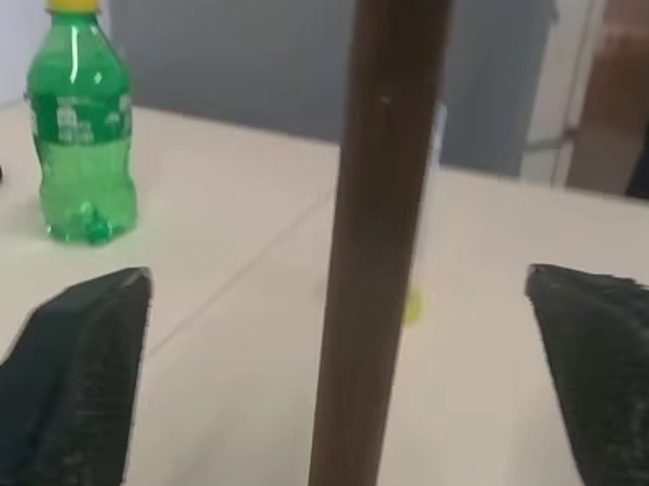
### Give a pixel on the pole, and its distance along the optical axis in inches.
x=380, y=247, 3.2 inches

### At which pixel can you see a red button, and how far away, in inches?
no red button in this image

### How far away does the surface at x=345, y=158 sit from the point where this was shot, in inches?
3.1 inches

